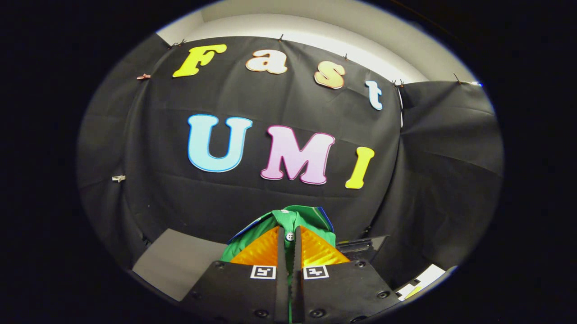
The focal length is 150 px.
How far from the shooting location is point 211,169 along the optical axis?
63.2 cm

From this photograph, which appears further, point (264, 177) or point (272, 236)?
point (264, 177)

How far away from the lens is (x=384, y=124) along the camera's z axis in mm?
847

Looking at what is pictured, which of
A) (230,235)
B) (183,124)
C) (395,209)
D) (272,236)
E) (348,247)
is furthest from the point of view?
(395,209)

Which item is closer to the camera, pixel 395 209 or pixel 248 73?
pixel 248 73

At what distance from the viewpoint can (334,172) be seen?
800 millimetres

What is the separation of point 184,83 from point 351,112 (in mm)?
979

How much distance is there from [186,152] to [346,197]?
93.5 cm

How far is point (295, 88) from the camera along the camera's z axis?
0.667 m

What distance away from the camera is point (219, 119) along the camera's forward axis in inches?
23.54

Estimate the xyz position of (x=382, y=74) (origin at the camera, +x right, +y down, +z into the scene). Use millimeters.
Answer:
(771, -909, 814)

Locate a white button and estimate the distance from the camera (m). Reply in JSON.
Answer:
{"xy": [290, 237], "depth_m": 0.123}

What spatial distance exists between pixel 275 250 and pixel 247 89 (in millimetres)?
751

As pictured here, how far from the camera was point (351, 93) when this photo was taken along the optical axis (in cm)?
75.2

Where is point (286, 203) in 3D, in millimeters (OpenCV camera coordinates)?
(-27, 216, 771)

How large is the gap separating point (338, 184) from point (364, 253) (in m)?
0.489

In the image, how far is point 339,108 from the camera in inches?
29.42

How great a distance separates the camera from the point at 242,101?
61.1 centimetres

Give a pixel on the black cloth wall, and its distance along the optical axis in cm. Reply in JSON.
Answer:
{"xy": [270, 198], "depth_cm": 74.7}
